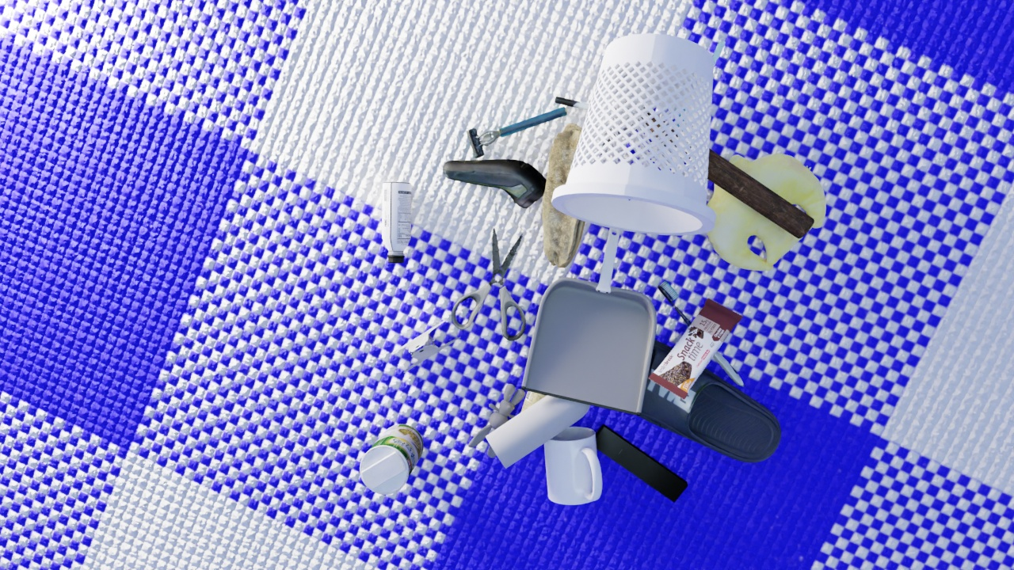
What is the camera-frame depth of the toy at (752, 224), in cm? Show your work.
Edges: (707, 204), (826, 204)
True size across the line of sight ≈ 16.1 cm
Size in the image = 826 - 707 = 119 px
Focal length ≈ 730 px
Distance from the camera = focal length × true size / size in the image = 730 × 16.1 / 119 = 98.8 cm
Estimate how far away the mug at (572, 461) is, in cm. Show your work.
Edges: (572, 426), (572, 505)
True size across the line of sight ≈ 11.1 cm
Size in the image = 505 - 426 = 79 px
Distance from the camera = focal length × true size / size in the image = 730 × 11.1 / 79 = 102.6 cm
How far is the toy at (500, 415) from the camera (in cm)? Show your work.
Edges: (514, 385), (474, 448)
True size across the line of sight ≈ 10.8 cm
Size in the image = √((514 - 474)² + (448 - 385)²) = 75 px
Distance from the camera = focal length × true size / size in the image = 730 × 10.8 / 75 = 105.1 cm
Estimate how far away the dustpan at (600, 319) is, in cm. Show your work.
Edges: (613, 230), (580, 403)
True size across the line of sight ≈ 24.4 cm
Size in the image = √((613 - 580)² + (403 - 230)²) = 176 px
Distance from the camera = focal length × true size / size in the image = 730 × 24.4 / 176 = 101.2 cm
